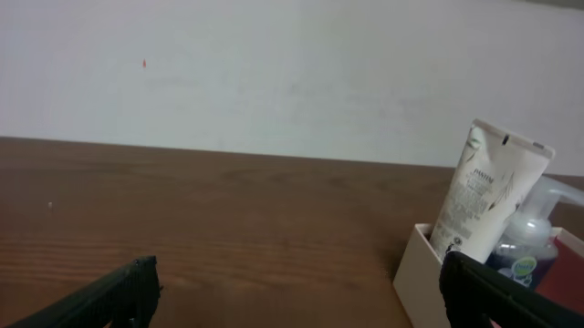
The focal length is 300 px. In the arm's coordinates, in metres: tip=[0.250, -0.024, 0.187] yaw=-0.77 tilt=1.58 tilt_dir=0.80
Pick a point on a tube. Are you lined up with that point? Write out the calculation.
Tube: pixel (483, 186)
Going straight down, the gripper lands: below the image
Offset right in the image: about 0.167 m
Offset up in the image: about 0.145 m
Image right, in the arm's axes = (cos(yaw), sin(yaw)) = (cos(-0.77), sin(-0.77)) = (0.718, -0.696)
Image up, in the arm's axes = (-sin(yaw), cos(yaw)) = (0.696, 0.718)
Move = offset right * image right + offset up * image up = 0.167 * (0.718, -0.696) + 0.145 * (0.696, 0.718) = (0.221, -0.012) m
New position = tip + move = (0.250, -0.024) + (0.221, -0.012) = (0.471, -0.036) m
Length of the move = sqrt(0.221^2 + (-0.012)^2) = 0.221 m
Lined up (within 0.02 m)? 0.221 >= 0.02, so no
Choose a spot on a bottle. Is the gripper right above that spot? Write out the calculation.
Bottle: pixel (528, 246)
Going straight down, the gripper lands: below the image
Offset right in the image: about 0.238 m
Offset up in the image: about 0.145 m
Image right, in the arm's axes = (cos(yaw), sin(yaw)) = (cos(-0.77), sin(-0.77)) = (0.718, -0.696)
Image up, in the arm's axes = (-sin(yaw), cos(yaw)) = (0.696, 0.718)
Move = offset right * image right + offset up * image up = 0.238 * (0.718, -0.696) + 0.145 * (0.696, 0.718) = (0.272, -0.062) m
New position = tip + move = (0.250, -0.024) + (0.272, -0.062) = (0.522, -0.086) m
Length of the move = sqrt(0.272^2 + (-0.062)^2) = 0.279 m
Lined up (within 0.02 m)? 0.279 >= 0.02, so no
